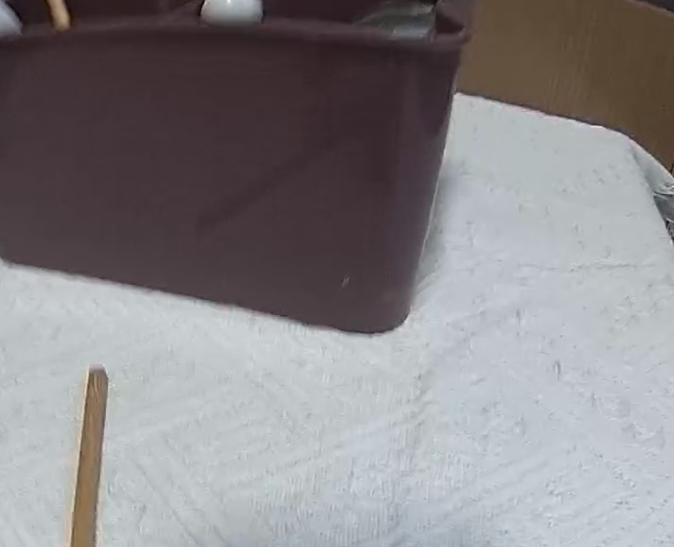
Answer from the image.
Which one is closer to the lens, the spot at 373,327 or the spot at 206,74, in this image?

spot at 206,74

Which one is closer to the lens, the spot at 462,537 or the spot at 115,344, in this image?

spot at 462,537

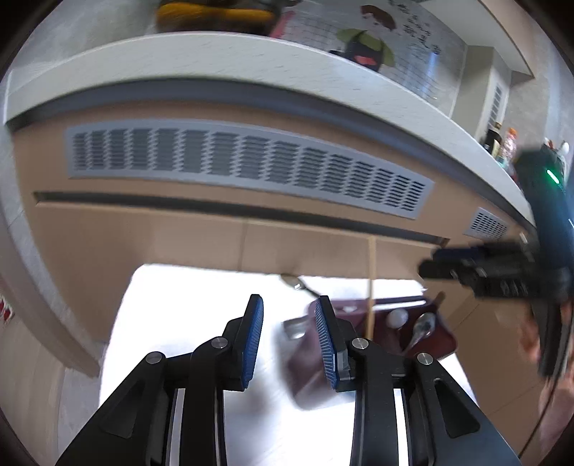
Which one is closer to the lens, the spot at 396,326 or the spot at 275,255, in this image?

spot at 396,326

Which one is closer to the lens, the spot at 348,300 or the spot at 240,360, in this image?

spot at 240,360

